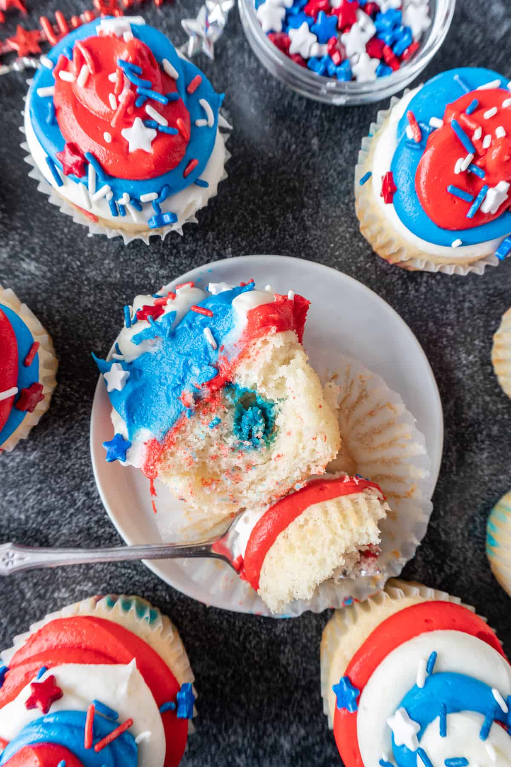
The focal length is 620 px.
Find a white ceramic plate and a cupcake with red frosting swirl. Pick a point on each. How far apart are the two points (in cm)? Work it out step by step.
White ceramic plate: at (323, 332), depth ~ 25.5 cm
Cupcake with red frosting swirl: at (124, 130), depth ~ 20.1 cm
Gap across the image ~ 9.3 cm
Depth gap = 25.5 - 20.1 = 5.4 cm
Total distance = sqrt(gap across the image**2 + depth gap**2) = sqrt(9.3**2 + 5.4**2) = 10.8 cm
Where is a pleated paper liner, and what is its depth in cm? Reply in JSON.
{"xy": [365, 456], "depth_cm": 25.0}
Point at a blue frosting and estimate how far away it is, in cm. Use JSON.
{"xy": [190, 102], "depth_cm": 21.7}
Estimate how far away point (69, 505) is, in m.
0.261
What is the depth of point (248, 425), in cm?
21.3
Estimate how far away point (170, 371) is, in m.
0.213
